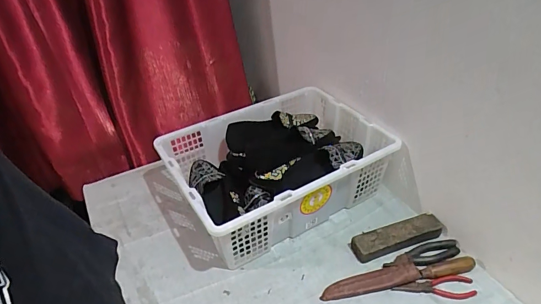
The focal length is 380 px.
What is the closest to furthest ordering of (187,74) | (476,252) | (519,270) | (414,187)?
(519,270), (476,252), (414,187), (187,74)

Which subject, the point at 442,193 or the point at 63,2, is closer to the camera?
the point at 442,193

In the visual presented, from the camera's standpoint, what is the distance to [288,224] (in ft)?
2.704

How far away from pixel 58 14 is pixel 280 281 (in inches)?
39.06

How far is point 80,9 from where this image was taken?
1.106m

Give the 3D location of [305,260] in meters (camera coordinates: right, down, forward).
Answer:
(0.077, 0.235, 0.808)

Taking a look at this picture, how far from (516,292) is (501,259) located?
0.064 m

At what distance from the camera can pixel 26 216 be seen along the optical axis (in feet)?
0.859

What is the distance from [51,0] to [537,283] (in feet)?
4.496

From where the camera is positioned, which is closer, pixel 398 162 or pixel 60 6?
pixel 398 162

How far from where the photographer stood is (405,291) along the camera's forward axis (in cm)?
73.0

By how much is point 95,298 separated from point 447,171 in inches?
28.78

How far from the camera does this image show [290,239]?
33.73 inches

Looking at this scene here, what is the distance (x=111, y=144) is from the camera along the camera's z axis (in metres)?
1.262

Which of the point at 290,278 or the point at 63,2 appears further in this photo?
the point at 63,2

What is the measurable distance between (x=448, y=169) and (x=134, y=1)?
3.407ft

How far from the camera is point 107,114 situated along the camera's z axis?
4.025 feet

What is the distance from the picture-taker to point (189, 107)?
135.1 cm

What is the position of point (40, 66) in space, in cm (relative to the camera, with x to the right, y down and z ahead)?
(-65.1, -24.2, 109.2)

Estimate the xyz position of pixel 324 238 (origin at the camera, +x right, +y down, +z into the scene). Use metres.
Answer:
(0.124, 0.199, 0.854)

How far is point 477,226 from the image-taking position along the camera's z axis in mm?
767

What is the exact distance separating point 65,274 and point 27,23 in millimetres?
1050

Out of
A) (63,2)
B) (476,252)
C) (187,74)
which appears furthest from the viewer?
(187,74)
